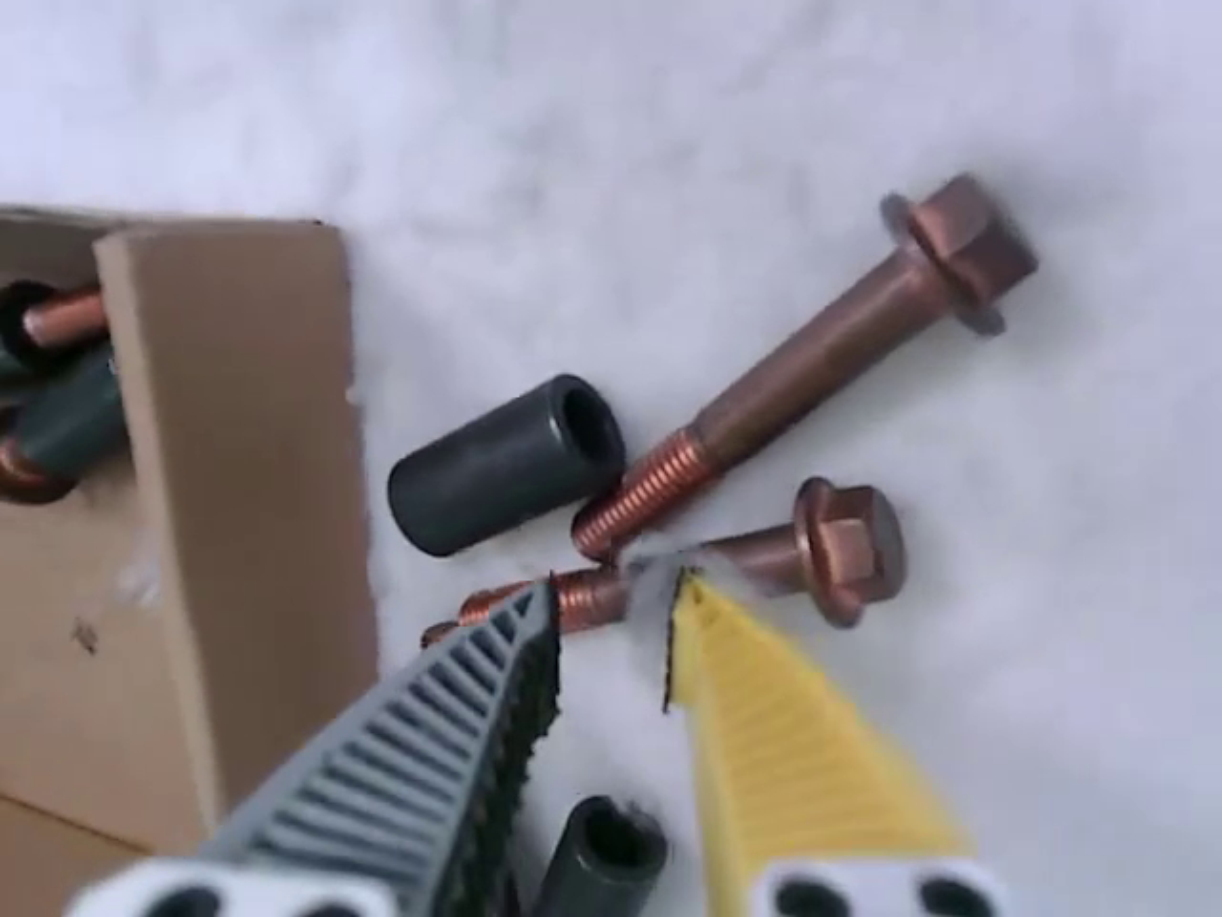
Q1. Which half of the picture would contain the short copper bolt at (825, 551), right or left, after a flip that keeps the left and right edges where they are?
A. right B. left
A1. A

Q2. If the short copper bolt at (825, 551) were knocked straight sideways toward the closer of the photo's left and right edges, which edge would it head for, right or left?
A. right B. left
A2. A

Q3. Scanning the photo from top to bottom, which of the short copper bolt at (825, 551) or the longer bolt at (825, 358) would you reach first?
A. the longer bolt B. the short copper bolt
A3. A

